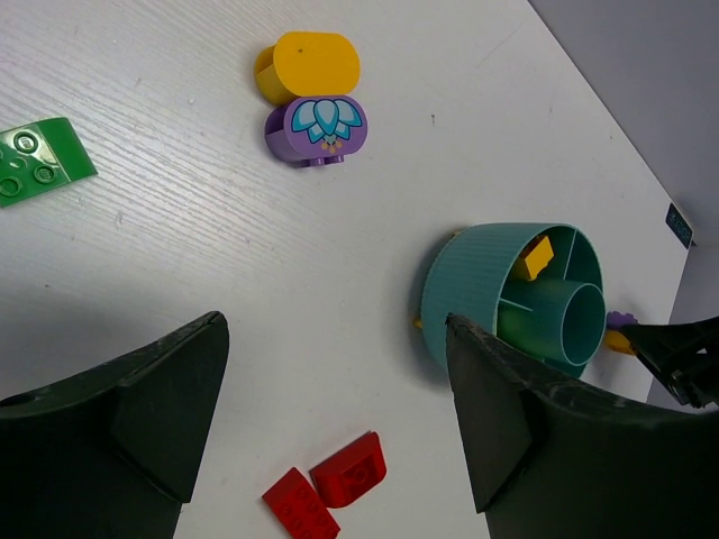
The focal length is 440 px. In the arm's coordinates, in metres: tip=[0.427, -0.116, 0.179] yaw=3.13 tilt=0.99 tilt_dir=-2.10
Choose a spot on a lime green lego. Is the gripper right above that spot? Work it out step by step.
Lime green lego: pixel (43, 156)
Where the gripper would land: (191, 284)
Error right in the picture: about -0.076 m
Error up in the picture: about 0.069 m
Picture right, in the arm's axes = (cos(yaw), sin(yaw)) = (cos(3.13), sin(3.13)) = (-1.000, 0.012)
Picture up, in the arm's axes = (-sin(yaw), cos(yaw)) = (-0.012, -1.000)
Move = error right * picture right + error up * picture up = -0.076 * (-1.000, 0.012) + 0.069 * (-0.012, -1.000) = (0.075, -0.070) m
New position = tip + move = (0.427, -0.116) + (0.075, -0.070) = (0.502, -0.186) m
Length of the move = sqrt(0.075^2 + (-0.070)^2) = 0.103 m
Lined up (within 0.02 m)? 0.103 >= 0.02, so no
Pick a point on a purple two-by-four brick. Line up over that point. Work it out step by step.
Purple two-by-four brick: pixel (310, 131)
Where the gripper would land: (191, 284)
Error right in the picture: about 0.066 m
Error up in the picture: about 0.097 m
Picture right, in the arm's axes = (cos(yaw), sin(yaw)) = (cos(3.13), sin(3.13)) = (-1.000, 0.012)
Picture up, in the arm's axes = (-sin(yaw), cos(yaw)) = (-0.012, -1.000)
Move = error right * picture right + error up * picture up = 0.066 * (-1.000, 0.012) + 0.097 * (-0.012, -1.000) = (-0.067, -0.096) m
New position = tip + move = (0.427, -0.116) + (-0.067, -0.096) = (0.360, -0.212) m
Length of the move = sqrt((-0.067)^2 + (-0.096)^2) = 0.117 m
Already lined up (within 0.02 m)? 0.117 >= 0.02, so no
